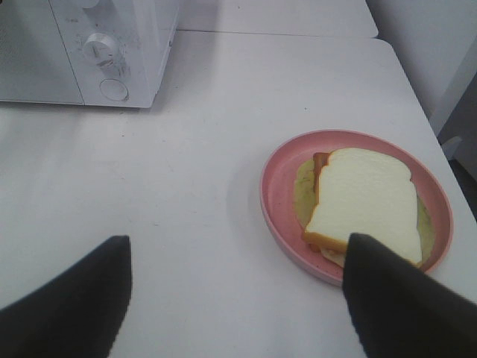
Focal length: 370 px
Question: am i left of the sandwich
A: Yes
B: No
Answer: A

Question: What's the forward offset of the sandwich from the fingertips along the tool axis?
A: 24.2 cm
B: 12.4 cm
Answer: A

